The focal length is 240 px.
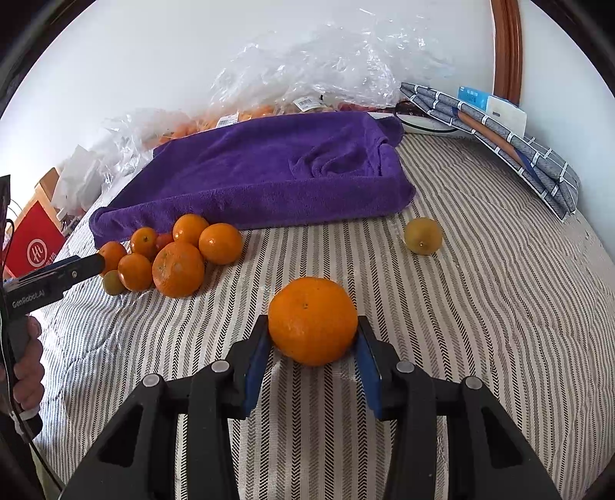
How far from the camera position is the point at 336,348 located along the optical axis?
0.096 m

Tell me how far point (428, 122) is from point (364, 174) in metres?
0.194

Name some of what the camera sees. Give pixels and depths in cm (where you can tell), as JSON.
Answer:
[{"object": "striped bedcover", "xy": [481, 327], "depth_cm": 11.5}, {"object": "folded grey patterned cloth", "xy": [511, 154]}, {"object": "folded purple towel", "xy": [269, 169], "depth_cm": 25.1}, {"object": "red paper bag", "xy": [33, 246]}]

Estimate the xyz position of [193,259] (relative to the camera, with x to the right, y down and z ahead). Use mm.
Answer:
(-82, -1, 150)

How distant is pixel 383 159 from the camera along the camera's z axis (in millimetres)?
189

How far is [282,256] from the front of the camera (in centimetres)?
17.1

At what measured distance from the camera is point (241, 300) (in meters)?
0.151

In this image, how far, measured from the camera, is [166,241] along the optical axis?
17.3 centimetres

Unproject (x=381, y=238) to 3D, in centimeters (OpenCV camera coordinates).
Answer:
(5.3, -1.7, 17.3)

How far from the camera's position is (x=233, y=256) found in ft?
0.540

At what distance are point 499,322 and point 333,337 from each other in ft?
0.372

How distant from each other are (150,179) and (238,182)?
0.517 ft

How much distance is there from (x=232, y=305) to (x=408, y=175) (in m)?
0.212

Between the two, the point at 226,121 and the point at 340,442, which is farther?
the point at 226,121

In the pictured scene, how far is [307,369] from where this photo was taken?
115 millimetres

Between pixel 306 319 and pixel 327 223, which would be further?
pixel 327 223

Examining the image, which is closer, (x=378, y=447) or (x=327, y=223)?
(x=378, y=447)

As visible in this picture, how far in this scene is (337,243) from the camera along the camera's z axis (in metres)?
0.175
